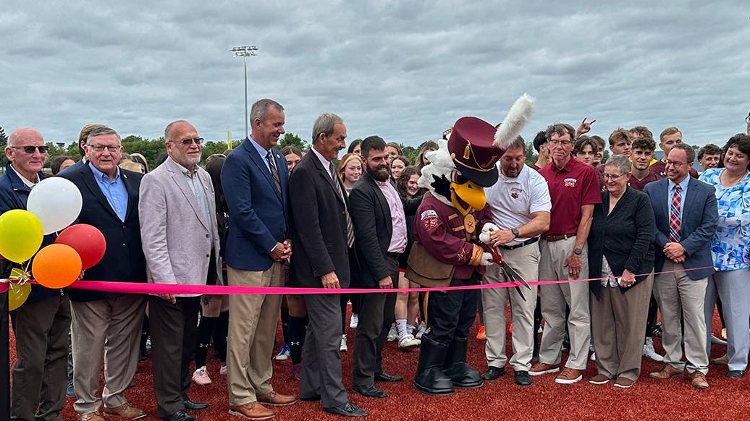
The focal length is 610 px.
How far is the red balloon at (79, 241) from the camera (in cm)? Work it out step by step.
Opposite edges: (67, 227), (101, 260)
Actual size ≈ 28.8 cm
Size in the image = √((101 − 67)² + (260 − 227)²) = 47 px
Depth = focal length × actual size / size in the image = 610 × 28.8 / 47 = 373.8 cm
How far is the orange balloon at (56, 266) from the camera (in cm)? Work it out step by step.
Opposite edges: (31, 266), (82, 266)
Actual size ≈ 29.0 cm
Size in the image = 82 − 31 = 51 px
Depth = focal length × actual size / size in the image = 610 × 29.0 / 51 = 346.9 cm
